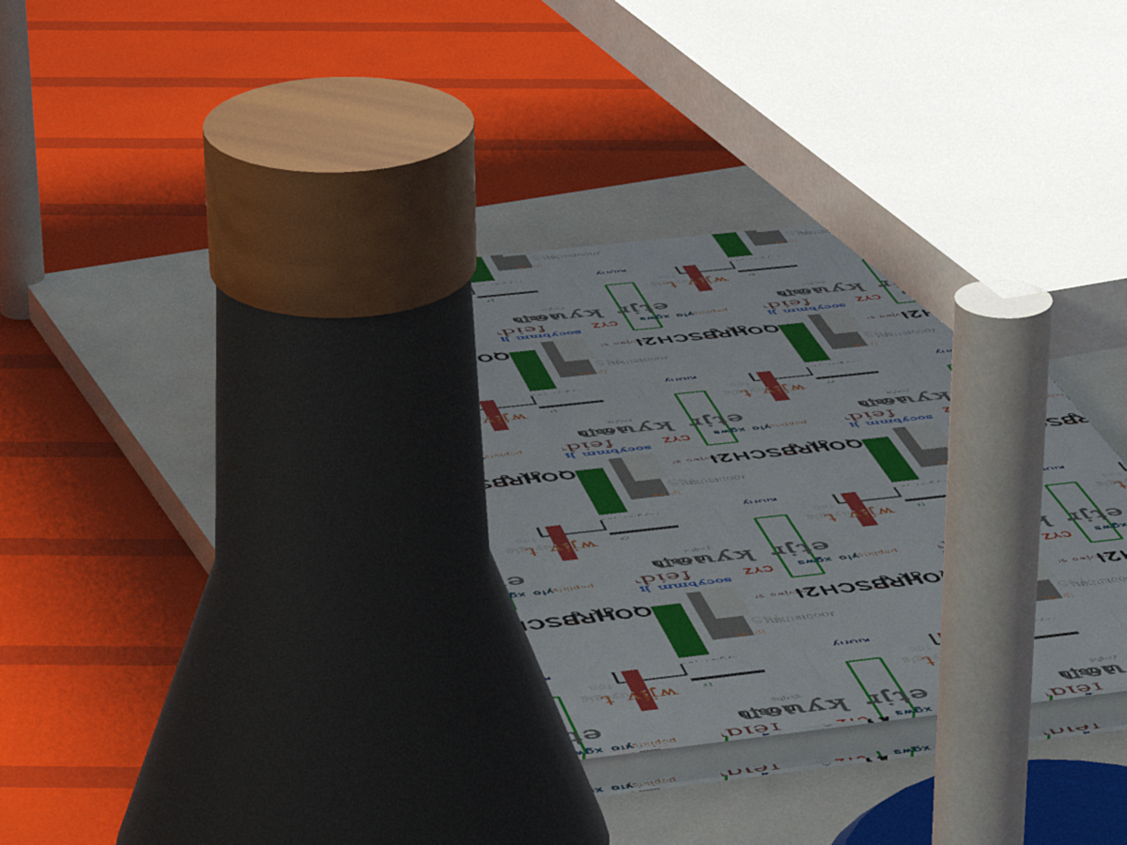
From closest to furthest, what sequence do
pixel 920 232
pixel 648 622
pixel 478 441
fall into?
pixel 478 441, pixel 920 232, pixel 648 622

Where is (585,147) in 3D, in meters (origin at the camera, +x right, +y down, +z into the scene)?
(0.006, -0.077, 1.060)

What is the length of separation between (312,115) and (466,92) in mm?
682

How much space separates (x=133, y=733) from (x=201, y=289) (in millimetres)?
205

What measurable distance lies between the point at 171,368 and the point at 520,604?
6.41 inches

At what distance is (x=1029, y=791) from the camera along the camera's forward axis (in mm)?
653

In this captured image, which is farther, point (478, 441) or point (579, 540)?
point (579, 540)

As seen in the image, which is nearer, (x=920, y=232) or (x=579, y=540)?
(x=920, y=232)

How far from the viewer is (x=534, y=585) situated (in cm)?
77.8

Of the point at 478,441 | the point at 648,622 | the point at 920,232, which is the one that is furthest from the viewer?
the point at 648,622

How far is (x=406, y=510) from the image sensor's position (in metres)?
0.42

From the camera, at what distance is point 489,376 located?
34.33 inches

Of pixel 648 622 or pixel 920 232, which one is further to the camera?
pixel 648 622

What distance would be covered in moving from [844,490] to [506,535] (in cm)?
7.5

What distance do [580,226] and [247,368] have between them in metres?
0.56

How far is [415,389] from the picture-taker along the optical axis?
1.378ft

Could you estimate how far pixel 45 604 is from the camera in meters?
0.81

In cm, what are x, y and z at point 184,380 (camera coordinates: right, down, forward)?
(-8.9, -1.0, 89.4)

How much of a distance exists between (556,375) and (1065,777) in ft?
0.80

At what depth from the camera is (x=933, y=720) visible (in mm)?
733

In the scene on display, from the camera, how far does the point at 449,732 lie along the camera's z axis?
1.418ft

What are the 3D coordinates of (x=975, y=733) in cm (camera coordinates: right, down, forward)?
(5.1, 3.8, 46.6)

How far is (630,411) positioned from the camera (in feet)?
2.80
